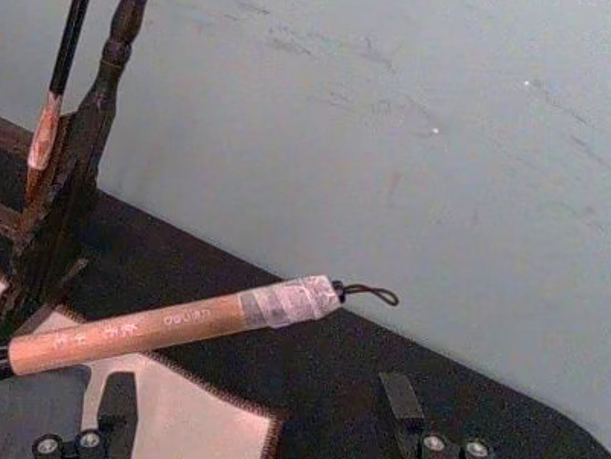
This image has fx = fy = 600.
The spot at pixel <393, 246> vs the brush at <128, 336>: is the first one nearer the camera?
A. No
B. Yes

A

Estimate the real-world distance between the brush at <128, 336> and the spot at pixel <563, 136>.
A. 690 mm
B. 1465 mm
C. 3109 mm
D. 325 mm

D

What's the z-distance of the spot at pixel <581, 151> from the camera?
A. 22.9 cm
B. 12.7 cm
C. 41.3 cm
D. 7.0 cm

C

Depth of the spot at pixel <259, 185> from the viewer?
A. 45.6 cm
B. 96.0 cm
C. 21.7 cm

A

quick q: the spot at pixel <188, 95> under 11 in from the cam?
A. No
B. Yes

A

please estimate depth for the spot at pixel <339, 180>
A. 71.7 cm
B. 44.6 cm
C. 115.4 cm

B

